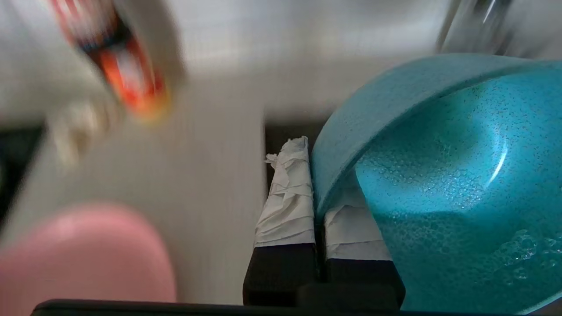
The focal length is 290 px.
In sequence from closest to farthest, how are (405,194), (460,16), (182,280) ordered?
(405,194) → (182,280) → (460,16)

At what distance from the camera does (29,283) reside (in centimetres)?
26.5

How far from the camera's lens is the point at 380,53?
0.394 meters

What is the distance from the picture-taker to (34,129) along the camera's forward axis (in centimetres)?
39.9

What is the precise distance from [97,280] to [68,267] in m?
0.036

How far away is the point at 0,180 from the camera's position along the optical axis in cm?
35.3

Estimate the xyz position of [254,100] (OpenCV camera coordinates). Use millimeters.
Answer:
(-34, -78, 365)

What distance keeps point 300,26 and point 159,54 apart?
7.89 inches

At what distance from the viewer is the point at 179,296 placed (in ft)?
0.818

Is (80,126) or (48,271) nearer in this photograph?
(48,271)

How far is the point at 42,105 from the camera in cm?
42.5

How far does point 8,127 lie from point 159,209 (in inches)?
12.04

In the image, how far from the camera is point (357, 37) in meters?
0.385

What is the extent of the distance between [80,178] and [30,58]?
0.214 metres

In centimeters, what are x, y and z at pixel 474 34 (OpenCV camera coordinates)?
(23.6, -15.6, 34.5)

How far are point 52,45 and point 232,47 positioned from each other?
24.8cm

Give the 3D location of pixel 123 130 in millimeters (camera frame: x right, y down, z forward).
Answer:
(-210, -41, 375)

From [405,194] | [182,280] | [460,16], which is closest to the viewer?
[405,194]

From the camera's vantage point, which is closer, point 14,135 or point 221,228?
point 221,228

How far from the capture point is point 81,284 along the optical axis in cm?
26.4

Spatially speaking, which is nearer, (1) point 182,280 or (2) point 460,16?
(1) point 182,280

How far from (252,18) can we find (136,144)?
0.218 m

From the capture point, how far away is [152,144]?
350 mm
